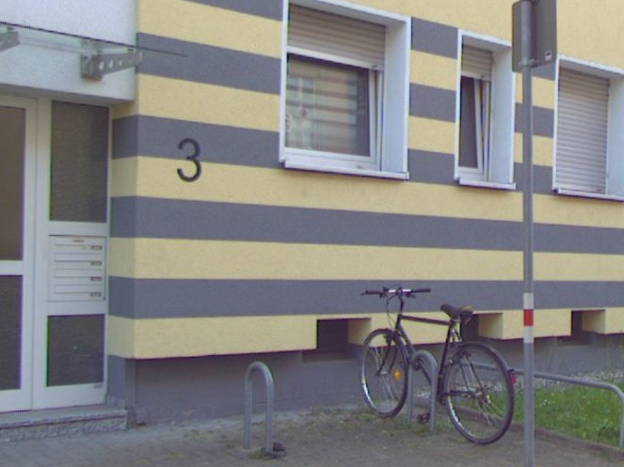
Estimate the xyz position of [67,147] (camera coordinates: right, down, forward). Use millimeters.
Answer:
(-1700, -583, 6876)

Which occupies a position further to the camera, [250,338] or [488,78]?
[488,78]

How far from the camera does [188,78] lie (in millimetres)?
6953

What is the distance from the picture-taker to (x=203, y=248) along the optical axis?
277 inches

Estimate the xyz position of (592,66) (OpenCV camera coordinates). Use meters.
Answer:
(3.03, -1.74, 9.85)

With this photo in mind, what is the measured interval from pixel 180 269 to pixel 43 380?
1200 mm

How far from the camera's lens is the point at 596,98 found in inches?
395

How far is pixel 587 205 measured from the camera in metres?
9.53

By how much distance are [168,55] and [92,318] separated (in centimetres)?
195

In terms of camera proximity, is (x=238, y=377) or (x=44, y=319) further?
(x=238, y=377)

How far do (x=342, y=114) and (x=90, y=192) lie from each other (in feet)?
7.90

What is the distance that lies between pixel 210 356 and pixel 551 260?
380 cm

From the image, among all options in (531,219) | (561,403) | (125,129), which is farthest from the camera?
(531,219)

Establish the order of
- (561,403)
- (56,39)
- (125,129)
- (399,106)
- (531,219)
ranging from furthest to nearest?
(531,219), (399,106), (561,403), (125,129), (56,39)

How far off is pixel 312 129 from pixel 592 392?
3202mm

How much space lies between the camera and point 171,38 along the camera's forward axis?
688 cm

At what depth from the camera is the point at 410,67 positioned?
816cm

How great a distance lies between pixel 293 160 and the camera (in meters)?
7.37

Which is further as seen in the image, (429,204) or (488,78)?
(488,78)

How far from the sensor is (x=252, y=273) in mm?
7254

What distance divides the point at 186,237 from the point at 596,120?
520cm

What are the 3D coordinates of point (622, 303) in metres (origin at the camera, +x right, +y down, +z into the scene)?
(3.39, 0.74, 9.86)

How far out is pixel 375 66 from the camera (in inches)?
332
